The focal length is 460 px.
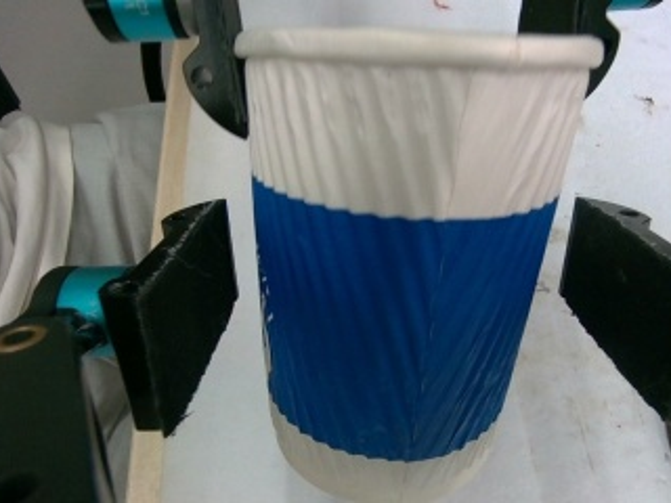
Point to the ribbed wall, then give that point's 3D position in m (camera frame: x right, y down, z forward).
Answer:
(405, 304), at (0.013, 0.010, 0.083)

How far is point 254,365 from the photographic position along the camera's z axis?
18.6cm

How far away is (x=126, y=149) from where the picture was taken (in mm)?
332

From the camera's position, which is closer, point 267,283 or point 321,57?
point 321,57

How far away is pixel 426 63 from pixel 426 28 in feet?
0.77

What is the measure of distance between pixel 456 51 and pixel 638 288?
0.05 metres

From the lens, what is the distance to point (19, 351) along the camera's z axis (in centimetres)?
6.4

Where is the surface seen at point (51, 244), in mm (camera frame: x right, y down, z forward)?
(-165, -4, 274)

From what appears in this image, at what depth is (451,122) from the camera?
0.07 m

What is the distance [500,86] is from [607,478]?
6.79 inches

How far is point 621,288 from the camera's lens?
0.08 m

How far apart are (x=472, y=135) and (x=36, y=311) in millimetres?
78

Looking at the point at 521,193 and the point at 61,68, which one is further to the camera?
the point at 61,68

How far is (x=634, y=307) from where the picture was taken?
8.1 cm

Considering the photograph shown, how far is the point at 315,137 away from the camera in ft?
0.25

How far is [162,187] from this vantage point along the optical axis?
0.725 feet

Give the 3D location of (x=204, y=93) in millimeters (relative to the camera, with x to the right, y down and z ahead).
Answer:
(-24, -29, 86)
